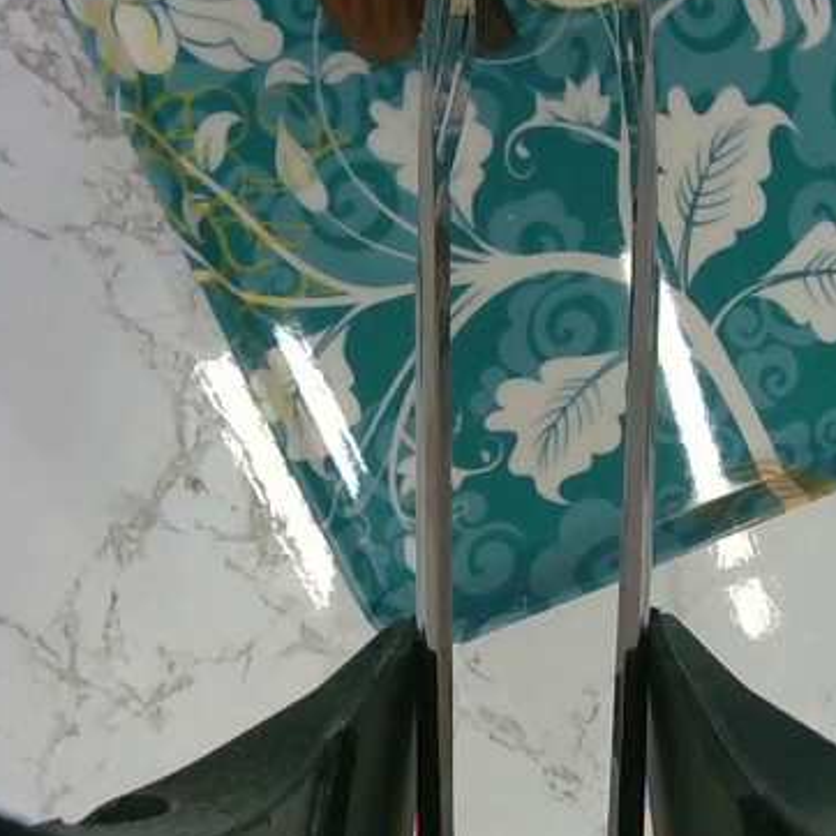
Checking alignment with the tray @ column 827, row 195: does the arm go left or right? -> right
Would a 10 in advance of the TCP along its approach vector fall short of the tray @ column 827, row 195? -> nope
